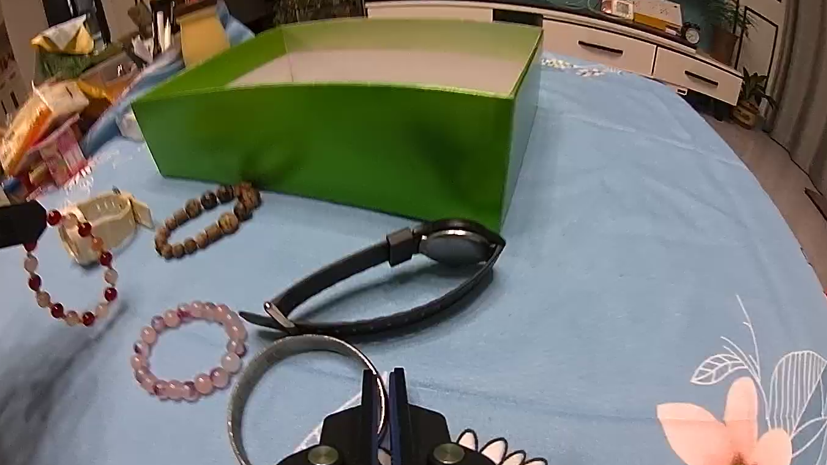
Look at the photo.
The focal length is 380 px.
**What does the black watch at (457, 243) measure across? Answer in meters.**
approx. 0.035 meters

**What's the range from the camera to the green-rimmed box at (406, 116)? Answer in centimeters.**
approx. 15.3 centimeters

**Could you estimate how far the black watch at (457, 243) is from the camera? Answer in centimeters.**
approx. 15.2 centimeters

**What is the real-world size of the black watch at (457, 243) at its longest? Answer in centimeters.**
approx. 9.1 centimeters

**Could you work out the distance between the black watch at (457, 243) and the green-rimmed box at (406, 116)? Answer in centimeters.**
approx. 6.0 centimeters

